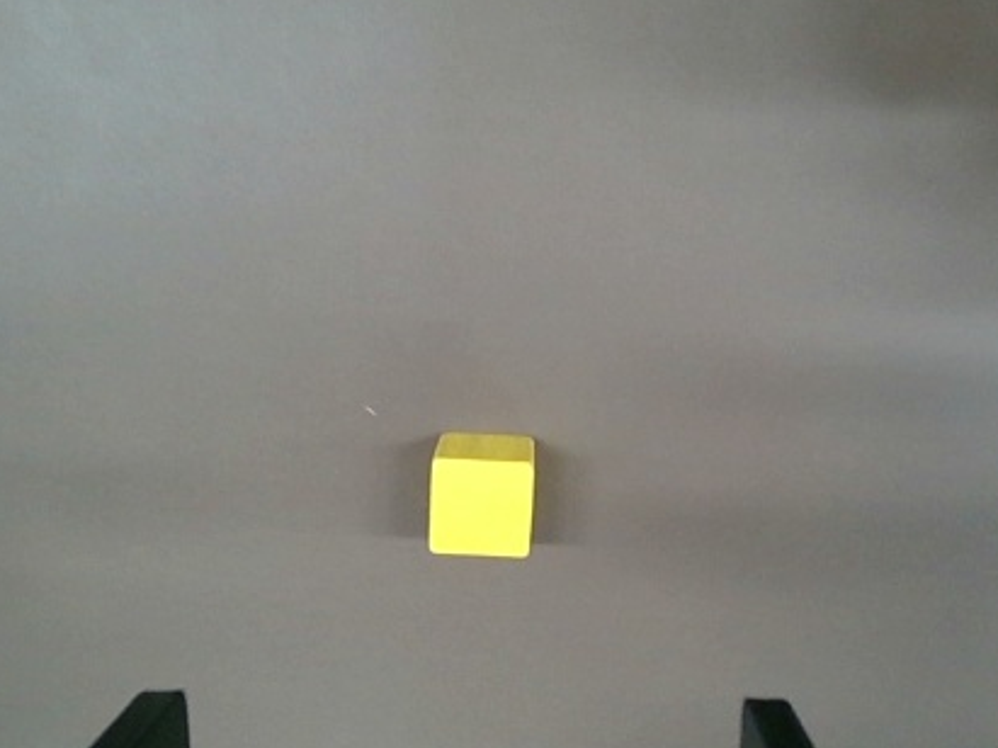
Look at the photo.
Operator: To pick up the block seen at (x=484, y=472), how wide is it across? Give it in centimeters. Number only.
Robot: 4.9
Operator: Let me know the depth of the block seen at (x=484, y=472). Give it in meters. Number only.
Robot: 0.451
